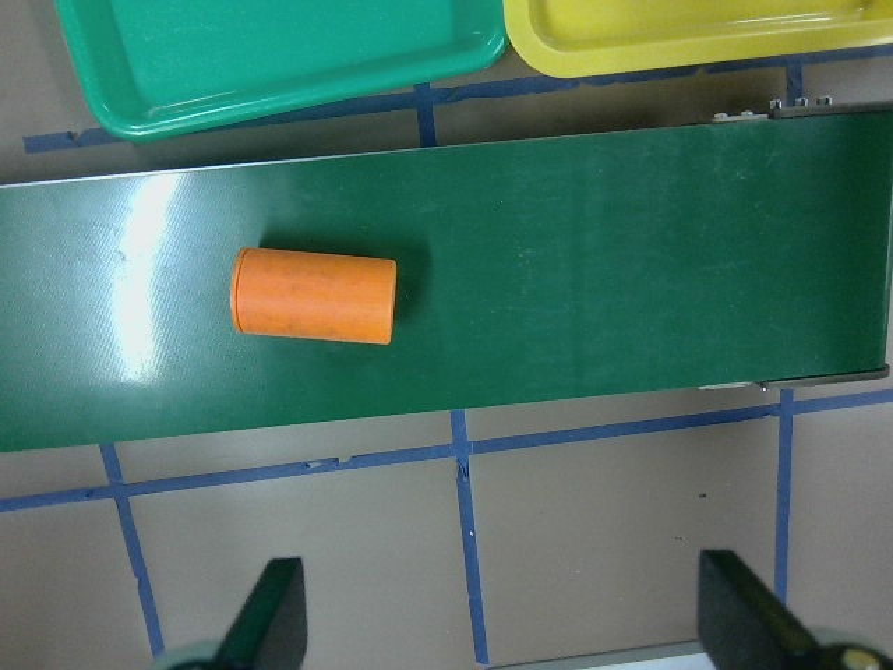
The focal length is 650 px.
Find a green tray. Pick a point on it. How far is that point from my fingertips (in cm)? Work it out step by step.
Where the fingertips would meet: pixel (497, 568), depth ≈ 16.0 cm
Green tray: pixel (165, 69), depth ≈ 39.1 cm
Forward = object depth - fingertip depth = 39.1 - 16.0 = 23.1 cm
Right of the fingertips ≈ -18.3 cm
Down from the fingertips ≈ -21.8 cm
Distance = √(forward² + right² + down²) = √(23.1² + (-18.3)² + (-21.8)²) = 36.7 cm
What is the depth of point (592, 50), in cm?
37.4
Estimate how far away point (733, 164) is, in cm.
35.4
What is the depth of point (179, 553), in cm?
47.6
